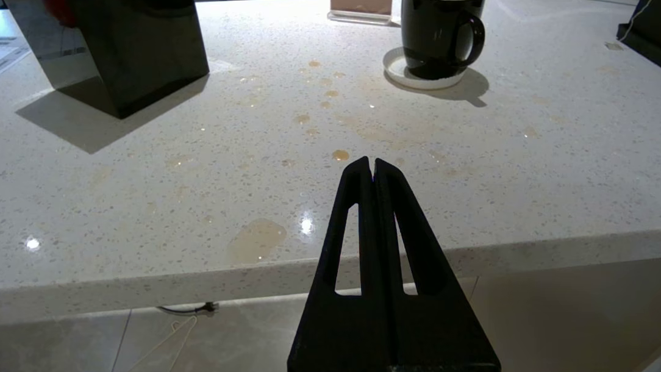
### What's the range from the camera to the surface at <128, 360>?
1.117 m

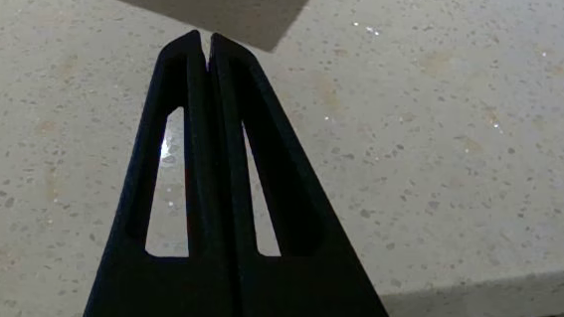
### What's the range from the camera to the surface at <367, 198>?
0.307 m

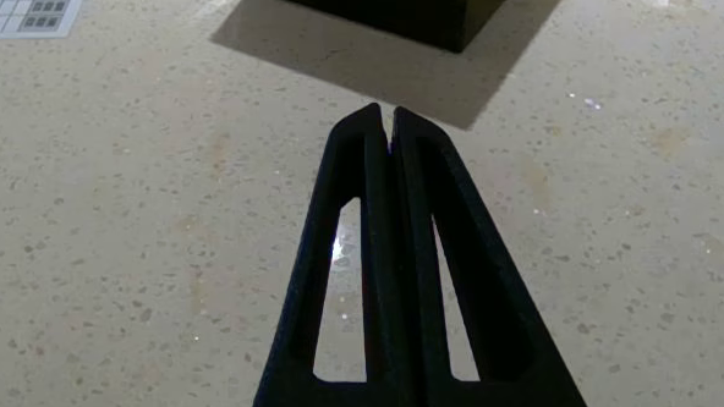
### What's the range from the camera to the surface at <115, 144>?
0.355 m

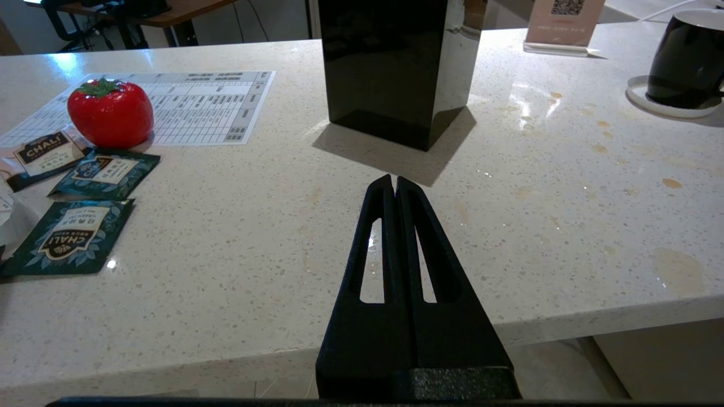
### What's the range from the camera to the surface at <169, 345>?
0.252 m

